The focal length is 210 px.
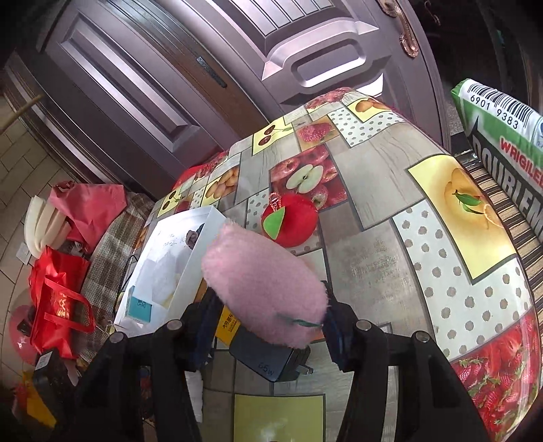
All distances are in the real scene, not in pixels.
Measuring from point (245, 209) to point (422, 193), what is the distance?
28.3cm

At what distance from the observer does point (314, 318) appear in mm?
87

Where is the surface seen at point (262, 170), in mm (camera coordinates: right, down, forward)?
(-14, -123, 421)

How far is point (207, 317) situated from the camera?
0.271 feet

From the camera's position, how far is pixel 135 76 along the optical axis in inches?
22.29

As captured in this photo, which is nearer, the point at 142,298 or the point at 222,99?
the point at 142,298

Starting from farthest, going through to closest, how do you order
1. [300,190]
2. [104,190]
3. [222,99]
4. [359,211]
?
[104,190] > [222,99] > [300,190] > [359,211]

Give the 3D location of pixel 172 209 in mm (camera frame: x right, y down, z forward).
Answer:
(-301, -64, 605)

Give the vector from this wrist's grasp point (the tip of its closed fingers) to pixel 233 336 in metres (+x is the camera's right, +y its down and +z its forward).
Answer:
(-0.038, 0.075, 0.070)

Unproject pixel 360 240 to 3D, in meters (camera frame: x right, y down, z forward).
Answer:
(0.099, 0.011, 0.213)

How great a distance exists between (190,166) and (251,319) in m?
1.01

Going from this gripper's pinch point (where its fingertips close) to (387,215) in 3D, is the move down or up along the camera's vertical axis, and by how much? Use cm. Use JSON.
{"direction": "up", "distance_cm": 5.2}

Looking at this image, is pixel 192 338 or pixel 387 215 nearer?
pixel 192 338

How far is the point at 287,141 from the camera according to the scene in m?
0.43

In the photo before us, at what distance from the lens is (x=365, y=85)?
0.61m

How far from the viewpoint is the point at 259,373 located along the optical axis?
0.15 metres

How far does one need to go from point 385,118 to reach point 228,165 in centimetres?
39.8

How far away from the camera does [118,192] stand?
675 millimetres

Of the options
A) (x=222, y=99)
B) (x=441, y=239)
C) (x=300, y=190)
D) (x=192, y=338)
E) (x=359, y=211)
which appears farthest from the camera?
(x=222, y=99)

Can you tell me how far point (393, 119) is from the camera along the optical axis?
0.27 metres

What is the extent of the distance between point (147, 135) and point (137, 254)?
1.939 feet

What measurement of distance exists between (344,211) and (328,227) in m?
0.03

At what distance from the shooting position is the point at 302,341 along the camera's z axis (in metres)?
0.09

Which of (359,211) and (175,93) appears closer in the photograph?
(359,211)

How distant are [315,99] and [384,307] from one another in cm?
53.1

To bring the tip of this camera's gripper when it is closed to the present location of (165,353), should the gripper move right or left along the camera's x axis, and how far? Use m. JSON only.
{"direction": "left", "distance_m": 0.037}

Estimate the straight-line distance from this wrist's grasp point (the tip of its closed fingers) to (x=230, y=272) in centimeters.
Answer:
4.8
